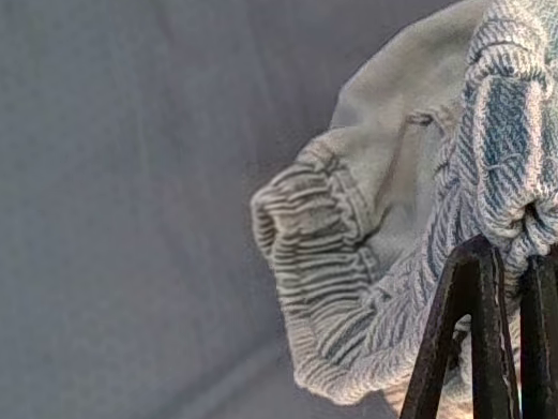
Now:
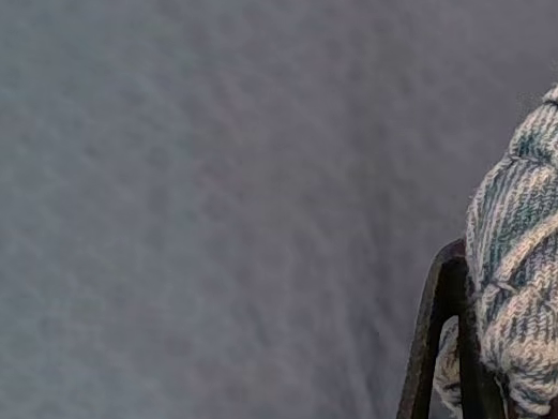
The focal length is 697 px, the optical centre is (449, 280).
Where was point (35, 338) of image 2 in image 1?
out of view
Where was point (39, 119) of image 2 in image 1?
out of view
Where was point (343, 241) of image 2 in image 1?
out of view
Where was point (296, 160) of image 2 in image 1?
out of view
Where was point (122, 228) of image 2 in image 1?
out of view
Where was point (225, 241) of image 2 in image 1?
out of view
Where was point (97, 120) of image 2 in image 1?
out of view
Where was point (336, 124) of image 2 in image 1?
out of view
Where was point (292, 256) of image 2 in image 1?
out of view
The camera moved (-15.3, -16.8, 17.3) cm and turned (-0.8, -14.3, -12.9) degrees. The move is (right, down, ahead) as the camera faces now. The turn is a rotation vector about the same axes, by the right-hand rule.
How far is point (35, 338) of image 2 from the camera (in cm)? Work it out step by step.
Match in image 1: out of view, so can't triangulate
Estimated depth ≈ 12.9 cm
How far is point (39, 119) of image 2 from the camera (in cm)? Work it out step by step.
Match in image 1: out of view, so can't triangulate
Estimated depth ≈ 13.3 cm
